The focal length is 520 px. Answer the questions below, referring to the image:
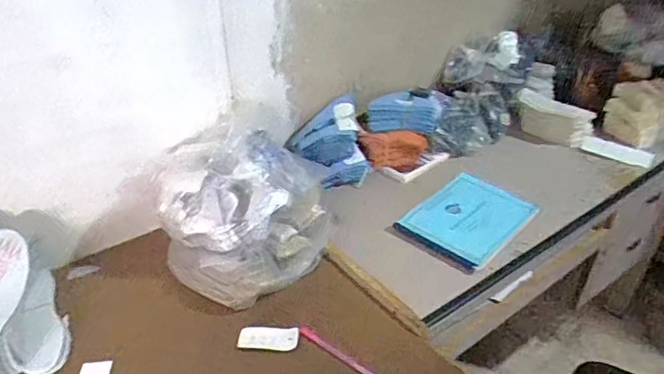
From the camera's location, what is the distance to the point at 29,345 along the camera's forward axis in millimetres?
862

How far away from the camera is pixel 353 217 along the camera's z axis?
1.169 metres

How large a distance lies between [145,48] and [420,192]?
73.5cm

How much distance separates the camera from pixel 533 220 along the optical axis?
1.180 meters

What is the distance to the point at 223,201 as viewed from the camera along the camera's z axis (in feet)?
3.332

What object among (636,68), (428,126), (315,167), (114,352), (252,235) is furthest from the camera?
(636,68)

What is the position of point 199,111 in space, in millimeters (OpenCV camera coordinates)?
(-312, -178, 1224)

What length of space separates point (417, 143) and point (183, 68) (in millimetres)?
620

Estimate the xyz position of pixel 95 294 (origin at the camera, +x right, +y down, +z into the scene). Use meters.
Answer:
(-0.462, 0.211, 1.016)

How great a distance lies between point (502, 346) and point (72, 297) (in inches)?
53.95

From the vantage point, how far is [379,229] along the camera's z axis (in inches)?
46.01

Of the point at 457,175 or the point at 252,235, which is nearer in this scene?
the point at 252,235

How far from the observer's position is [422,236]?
3.675 feet

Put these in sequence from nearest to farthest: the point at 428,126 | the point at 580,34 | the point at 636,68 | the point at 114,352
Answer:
the point at 114,352
the point at 428,126
the point at 636,68
the point at 580,34

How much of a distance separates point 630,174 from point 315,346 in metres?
0.966

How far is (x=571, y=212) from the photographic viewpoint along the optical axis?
1211mm

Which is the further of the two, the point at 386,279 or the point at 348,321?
the point at 386,279

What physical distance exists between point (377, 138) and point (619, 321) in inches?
46.43

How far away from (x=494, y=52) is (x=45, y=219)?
121.8cm

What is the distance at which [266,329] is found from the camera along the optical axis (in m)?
0.929

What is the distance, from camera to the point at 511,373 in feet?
5.872

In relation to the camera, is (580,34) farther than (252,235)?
Yes

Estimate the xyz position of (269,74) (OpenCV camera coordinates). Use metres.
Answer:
(-0.151, -0.270, 1.251)
